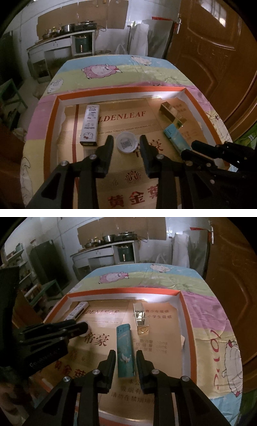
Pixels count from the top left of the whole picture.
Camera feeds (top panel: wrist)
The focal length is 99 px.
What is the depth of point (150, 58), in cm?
44.2
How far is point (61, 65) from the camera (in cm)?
125.6
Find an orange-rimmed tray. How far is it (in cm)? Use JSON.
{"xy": [112, 90], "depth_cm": 18.3}
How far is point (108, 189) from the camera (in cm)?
9.9
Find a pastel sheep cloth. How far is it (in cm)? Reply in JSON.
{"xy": [102, 70], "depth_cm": 29.4}
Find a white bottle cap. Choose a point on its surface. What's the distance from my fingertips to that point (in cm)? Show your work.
Where the fingertips would meet: at (127, 137), depth ≈ 13.1 cm
White bottle cap: at (127, 144), depth ≈ 13.7 cm
Forward = object depth − fingertip depth = 13.7 − 13.1 = 0.6 cm
Right of the fingertips ≈ 0.0 cm
Down from the fingertips ≈ 1.1 cm
Straight-line distance = √(forward² + right² + down²) = √(0.6² + 0.0² + 1.1²) = 1.3 cm
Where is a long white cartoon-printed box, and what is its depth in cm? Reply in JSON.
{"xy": [90, 124], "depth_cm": 14.5}
